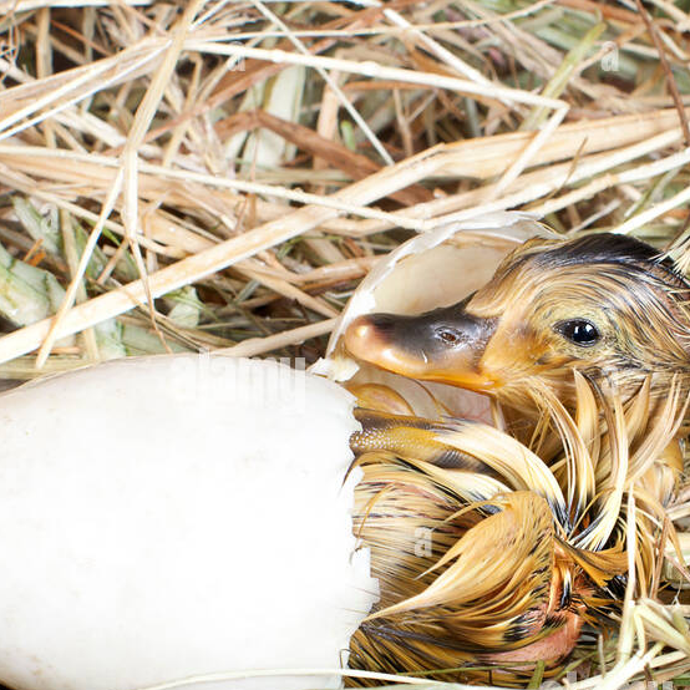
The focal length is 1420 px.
How much distance separates the camera from the cracked eggshell at (x=140, y=534)?
Answer:
approx. 164 millimetres
quick check: the point at (x=500, y=156) or the hatching duckling at (x=534, y=472) closer to cam?
Answer:
the hatching duckling at (x=534, y=472)
Estimate the distance between the camera and the point at (x=668, y=319).
Answer:
approx. 175 millimetres
What's the depth of the point at (x=310, y=576) in this frame?
Answer:
approx. 166 millimetres
How far back from the lens is the point at (x=501, y=592)?
Answer:
approx. 167 millimetres
